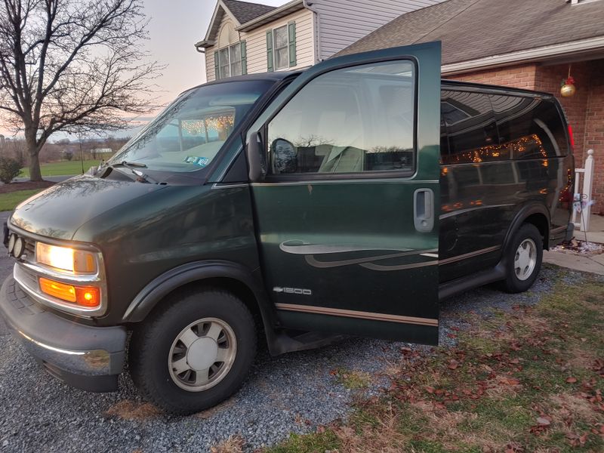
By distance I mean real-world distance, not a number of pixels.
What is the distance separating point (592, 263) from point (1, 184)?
69.8 feet

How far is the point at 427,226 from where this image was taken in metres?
2.68

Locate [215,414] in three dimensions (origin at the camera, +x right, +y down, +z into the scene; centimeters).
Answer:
(-55, 118, 290)

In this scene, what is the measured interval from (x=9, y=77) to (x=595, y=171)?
20.4 m

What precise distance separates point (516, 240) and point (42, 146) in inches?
842

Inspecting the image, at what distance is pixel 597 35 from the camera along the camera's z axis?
22.6 feet

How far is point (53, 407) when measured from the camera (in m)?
3.00

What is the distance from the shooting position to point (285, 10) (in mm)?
16094

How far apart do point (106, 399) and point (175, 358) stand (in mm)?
735

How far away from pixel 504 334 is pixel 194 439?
106 inches

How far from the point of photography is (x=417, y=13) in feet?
55.8

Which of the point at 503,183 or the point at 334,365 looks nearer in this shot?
the point at 334,365

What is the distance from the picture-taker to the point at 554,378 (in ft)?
10.6

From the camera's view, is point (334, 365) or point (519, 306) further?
point (519, 306)

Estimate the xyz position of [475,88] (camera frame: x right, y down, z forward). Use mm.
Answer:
(1585, -1260, 4207)

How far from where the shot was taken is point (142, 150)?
11.4 feet

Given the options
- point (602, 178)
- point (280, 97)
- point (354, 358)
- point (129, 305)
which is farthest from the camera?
point (602, 178)

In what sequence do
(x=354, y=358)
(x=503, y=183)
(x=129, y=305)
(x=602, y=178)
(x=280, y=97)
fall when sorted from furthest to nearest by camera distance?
(x=602, y=178), (x=503, y=183), (x=354, y=358), (x=280, y=97), (x=129, y=305)

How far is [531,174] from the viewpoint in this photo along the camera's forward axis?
460 centimetres

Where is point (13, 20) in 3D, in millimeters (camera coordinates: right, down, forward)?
(-11280, -8066, 17969)

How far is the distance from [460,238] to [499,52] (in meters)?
5.69

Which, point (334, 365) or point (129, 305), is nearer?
point (129, 305)

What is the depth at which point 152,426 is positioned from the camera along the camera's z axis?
9.17 feet
